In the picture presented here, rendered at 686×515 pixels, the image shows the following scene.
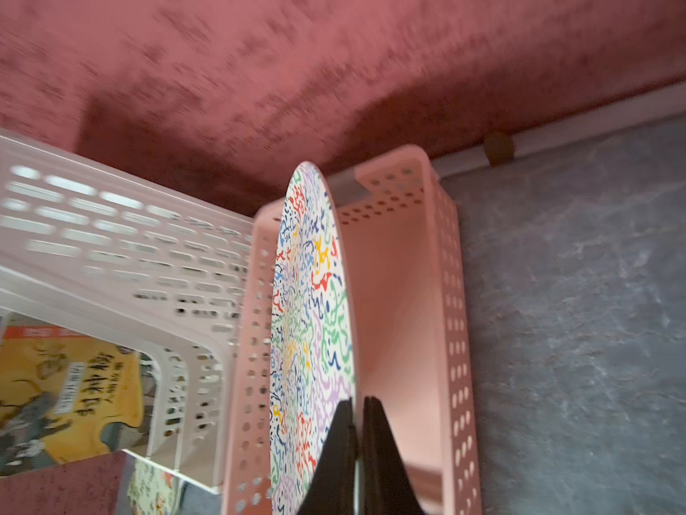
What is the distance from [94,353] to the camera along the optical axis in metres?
0.372

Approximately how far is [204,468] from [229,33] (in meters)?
0.371

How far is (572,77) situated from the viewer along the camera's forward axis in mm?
201

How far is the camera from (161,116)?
285mm

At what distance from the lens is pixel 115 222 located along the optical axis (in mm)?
251

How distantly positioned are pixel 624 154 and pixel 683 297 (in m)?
0.092

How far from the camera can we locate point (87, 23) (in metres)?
0.197

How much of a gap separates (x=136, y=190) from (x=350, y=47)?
0.219 meters

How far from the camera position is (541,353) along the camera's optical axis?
0.652 feet

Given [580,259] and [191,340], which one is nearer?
[580,259]

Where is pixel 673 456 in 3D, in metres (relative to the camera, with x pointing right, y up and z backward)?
(0.183, -0.103, -0.152)

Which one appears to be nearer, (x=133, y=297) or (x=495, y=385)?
(x=495, y=385)

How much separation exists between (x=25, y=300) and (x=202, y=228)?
0.195 m

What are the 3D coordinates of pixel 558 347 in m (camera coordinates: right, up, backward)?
(0.149, -0.058, -0.194)

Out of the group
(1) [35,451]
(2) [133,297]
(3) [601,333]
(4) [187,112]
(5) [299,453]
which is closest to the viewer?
(5) [299,453]

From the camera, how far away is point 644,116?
19.6 cm

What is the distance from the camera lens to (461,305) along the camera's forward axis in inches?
8.84
